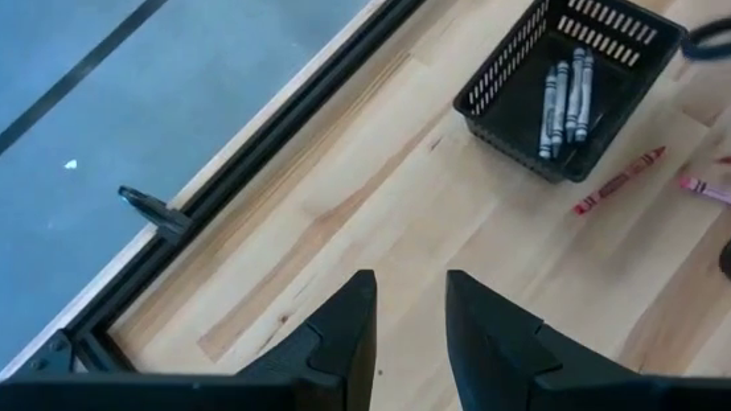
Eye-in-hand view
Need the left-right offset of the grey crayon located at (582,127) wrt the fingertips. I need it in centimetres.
My estimate is 16.1 centimetres to the right.

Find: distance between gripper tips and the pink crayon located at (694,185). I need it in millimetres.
Approximately 337 millimetres.

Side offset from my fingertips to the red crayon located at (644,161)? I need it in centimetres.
20.9 centimetres to the right, approximately.

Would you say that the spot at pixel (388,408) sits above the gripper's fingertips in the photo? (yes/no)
No.

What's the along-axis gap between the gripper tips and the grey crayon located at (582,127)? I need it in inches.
Around 10.4 inches to go.

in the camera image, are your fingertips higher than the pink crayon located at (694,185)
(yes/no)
No.

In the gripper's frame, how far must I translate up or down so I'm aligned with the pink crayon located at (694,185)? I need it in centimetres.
You'd move 3.6 centimetres down.

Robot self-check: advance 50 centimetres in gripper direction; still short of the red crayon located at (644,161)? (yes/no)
No

